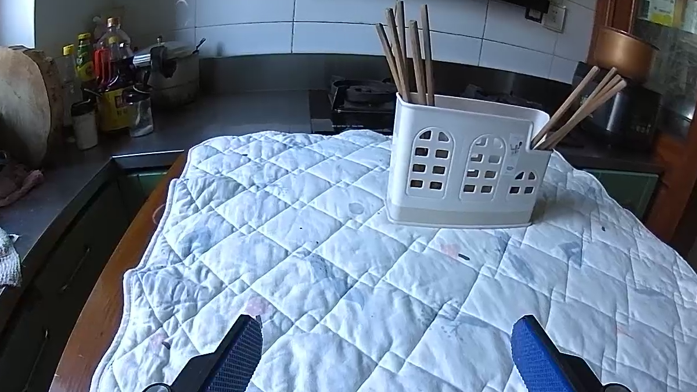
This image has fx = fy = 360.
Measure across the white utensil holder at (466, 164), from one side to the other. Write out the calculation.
Real span ~ 15.8 cm
Opposite edges: (464, 227), (476, 100)
Span in pixels = sqrt((476 - 464)**2 + (227 - 100)**2) = 128 px
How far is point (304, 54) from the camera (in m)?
1.033
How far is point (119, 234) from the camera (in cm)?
61.3
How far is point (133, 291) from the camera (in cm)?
26.4
